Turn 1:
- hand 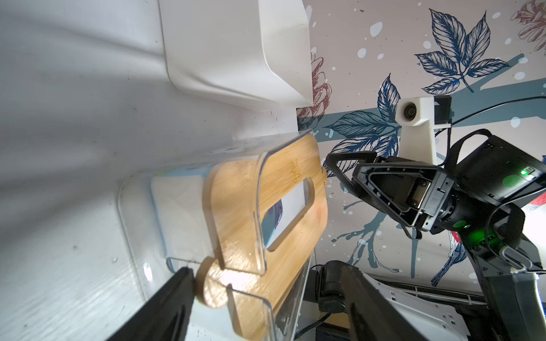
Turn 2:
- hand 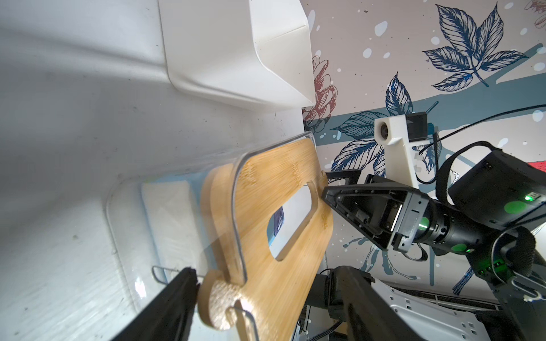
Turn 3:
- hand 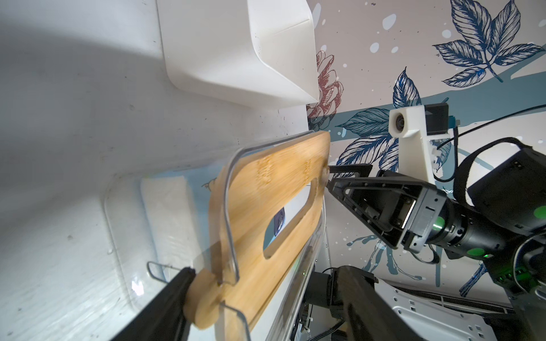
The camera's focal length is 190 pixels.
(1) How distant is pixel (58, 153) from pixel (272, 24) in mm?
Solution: 317
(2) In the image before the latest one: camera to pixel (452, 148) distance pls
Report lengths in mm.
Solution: 532
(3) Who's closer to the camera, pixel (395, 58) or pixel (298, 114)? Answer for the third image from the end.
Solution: pixel (395, 58)
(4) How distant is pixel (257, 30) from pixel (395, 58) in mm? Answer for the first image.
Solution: 582
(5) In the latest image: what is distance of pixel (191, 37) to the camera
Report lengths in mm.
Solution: 155
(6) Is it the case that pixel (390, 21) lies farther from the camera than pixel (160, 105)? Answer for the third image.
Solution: yes
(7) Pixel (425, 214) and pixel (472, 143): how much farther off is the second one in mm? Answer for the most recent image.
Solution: 326
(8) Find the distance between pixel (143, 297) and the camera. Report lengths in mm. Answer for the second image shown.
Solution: 143
